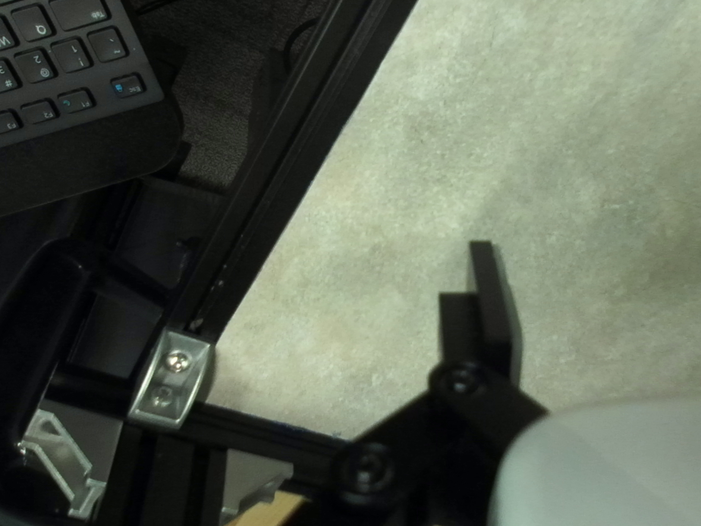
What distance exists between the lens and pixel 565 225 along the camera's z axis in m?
0.235

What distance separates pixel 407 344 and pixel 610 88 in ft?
0.412

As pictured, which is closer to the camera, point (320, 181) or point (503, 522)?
point (503, 522)

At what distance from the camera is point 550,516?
0.067 meters

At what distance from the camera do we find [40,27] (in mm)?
329

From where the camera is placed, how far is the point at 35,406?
233 millimetres

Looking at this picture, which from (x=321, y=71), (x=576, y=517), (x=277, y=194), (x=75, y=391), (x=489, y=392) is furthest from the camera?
(x=75, y=391)

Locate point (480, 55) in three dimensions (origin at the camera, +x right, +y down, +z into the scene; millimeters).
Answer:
(41, -65, 195)

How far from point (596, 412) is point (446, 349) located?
0.044 m

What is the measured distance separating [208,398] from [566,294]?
0.151 meters

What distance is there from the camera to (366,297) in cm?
24.5

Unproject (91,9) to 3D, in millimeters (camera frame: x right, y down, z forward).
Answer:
(-127, -126, 326)

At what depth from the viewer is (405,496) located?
0.314ft

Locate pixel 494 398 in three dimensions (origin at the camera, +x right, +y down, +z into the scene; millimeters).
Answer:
(23, 22, 100)

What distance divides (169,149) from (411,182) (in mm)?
211

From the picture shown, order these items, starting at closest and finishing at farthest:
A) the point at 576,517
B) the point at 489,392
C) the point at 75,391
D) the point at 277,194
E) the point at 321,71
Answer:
1. the point at 576,517
2. the point at 489,392
3. the point at 321,71
4. the point at 277,194
5. the point at 75,391

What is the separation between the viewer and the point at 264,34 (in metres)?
1.049

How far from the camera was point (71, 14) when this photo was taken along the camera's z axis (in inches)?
12.85

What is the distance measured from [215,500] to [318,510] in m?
0.153

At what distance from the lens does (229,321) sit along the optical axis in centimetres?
24.5

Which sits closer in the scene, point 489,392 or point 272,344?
point 489,392

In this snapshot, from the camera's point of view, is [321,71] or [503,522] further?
[321,71]

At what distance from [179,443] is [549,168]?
0.170 metres
